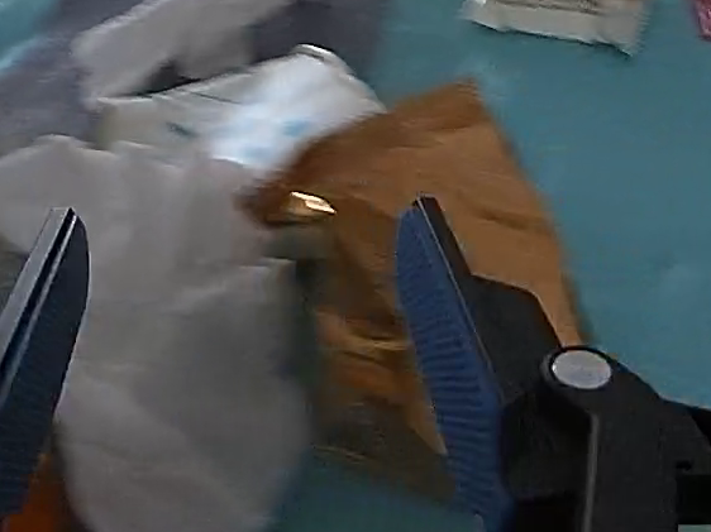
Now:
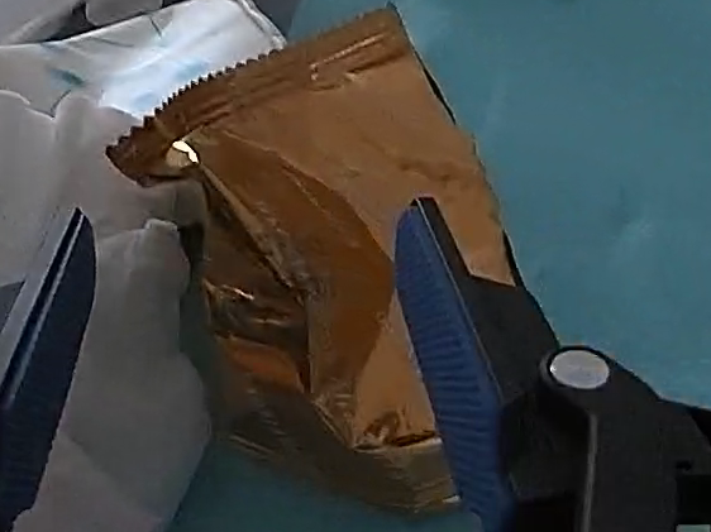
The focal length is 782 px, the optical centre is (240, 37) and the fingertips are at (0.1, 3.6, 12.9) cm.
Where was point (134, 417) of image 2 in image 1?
[245, 428]
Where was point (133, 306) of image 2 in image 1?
[251, 332]
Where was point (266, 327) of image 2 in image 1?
[376, 350]
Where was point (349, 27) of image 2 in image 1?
[436, 94]
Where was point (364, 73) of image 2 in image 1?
[449, 135]
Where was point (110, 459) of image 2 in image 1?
[223, 465]
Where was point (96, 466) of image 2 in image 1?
[211, 472]
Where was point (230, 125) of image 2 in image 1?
[338, 179]
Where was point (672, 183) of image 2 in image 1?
out of view
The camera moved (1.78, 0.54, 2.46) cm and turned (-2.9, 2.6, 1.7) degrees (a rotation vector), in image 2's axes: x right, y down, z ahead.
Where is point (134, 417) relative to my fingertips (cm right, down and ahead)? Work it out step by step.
Same point in image 1: (245, 428)
Lens distortion: too large to triangulate
Depth by eye ≈ 13.3 cm
Right of the camera ≈ -2.0 cm
Down from the camera ≈ 7.1 cm
Offset = (right, down, depth) − fingertips = (-2.0, 7.1, 13.3) − (0.1, 3.6, 12.9) = (-2.1, 3.5, 0.4) cm
Between the fingers? no
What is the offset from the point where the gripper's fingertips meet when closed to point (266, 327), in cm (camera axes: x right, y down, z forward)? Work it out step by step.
Same point in image 1: (376, 350)
Lens distortion: too large to triangulate
Depth by eye ≈ 12.9 cm
Right of the camera ≈ 0.5 cm
Down from the camera ≈ 5.0 cm
Offset = (right, down, depth) − fingertips = (0.5, 5.0, 12.9) − (0.1, 3.6, 12.9) = (0.4, 1.4, 0.0) cm
Between the fingers? maybe
